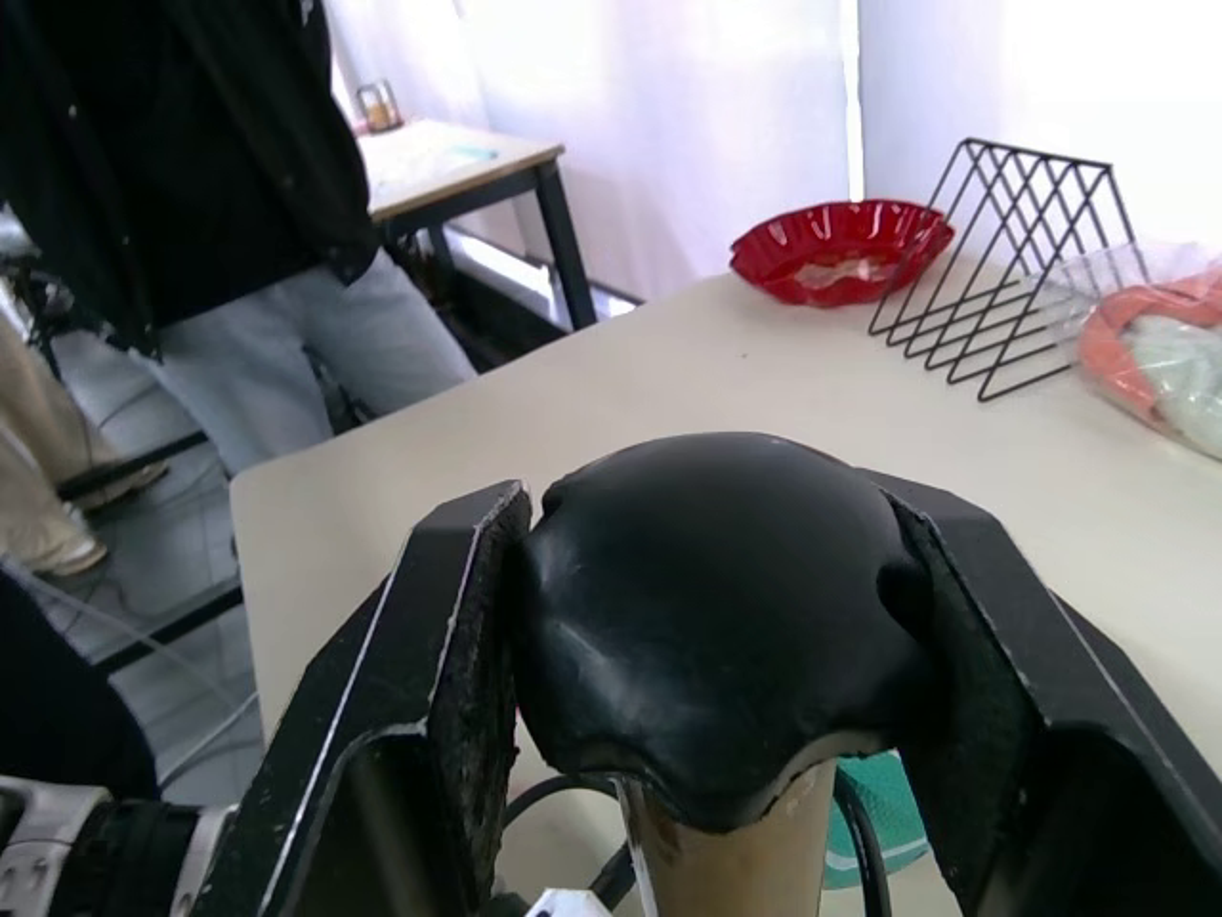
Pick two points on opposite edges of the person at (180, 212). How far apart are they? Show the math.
Physical span ≈ 39.0 cm
Edges: (50, 267), (355, 141)
Apparent span = sqrt((355 - 50)^2 + (267 - 141)^2) = 330 px
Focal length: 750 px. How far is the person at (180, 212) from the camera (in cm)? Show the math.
Depth = focal length * physical span / apparent span = 750 * 39.0 / 330 = 88.6 cm
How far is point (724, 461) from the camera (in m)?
0.076
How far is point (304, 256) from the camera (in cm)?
97.8
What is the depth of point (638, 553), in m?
0.071
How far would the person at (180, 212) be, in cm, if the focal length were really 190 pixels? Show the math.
Depth = focal length * physical span / apparent span = 190 * 39.0 / 330 = 22.5 cm
